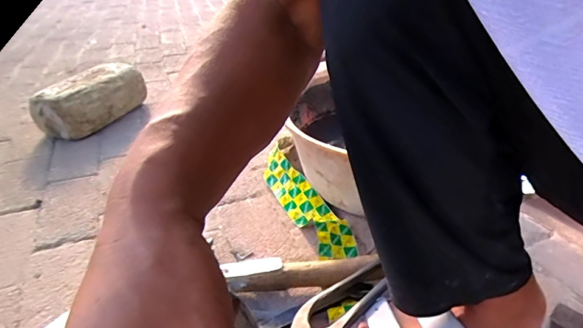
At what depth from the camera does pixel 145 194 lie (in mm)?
182

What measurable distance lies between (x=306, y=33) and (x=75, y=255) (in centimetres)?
53.5

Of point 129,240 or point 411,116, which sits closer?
point 129,240

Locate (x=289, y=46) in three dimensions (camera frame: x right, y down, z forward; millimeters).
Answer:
(-1, -91, 302)

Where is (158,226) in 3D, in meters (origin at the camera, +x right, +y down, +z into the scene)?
(-0.060, 0.028, 0.177)

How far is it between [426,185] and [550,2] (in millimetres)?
164

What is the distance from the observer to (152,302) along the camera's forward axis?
6.22 inches

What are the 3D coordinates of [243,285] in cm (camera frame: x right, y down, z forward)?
(-6.6, 16.6, 53.6)

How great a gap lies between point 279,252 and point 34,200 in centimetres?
48.4

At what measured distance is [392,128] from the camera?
0.882ft

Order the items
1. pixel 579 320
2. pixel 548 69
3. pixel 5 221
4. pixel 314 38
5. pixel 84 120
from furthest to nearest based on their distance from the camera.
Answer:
pixel 84 120, pixel 5 221, pixel 579 320, pixel 314 38, pixel 548 69

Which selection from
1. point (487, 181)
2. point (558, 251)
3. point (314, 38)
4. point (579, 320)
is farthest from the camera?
point (558, 251)

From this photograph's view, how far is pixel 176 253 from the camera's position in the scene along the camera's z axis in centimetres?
17.3

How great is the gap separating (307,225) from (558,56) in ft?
1.778

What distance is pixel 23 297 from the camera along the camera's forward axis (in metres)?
0.559

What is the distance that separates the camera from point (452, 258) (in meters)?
0.364

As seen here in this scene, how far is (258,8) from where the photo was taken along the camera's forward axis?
284 millimetres

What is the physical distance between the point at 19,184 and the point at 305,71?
71.3cm

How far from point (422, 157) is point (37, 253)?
24.69 inches

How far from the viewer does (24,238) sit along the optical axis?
2.142ft

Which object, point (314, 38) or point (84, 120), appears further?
point (84, 120)

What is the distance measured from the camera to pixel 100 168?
2.678ft
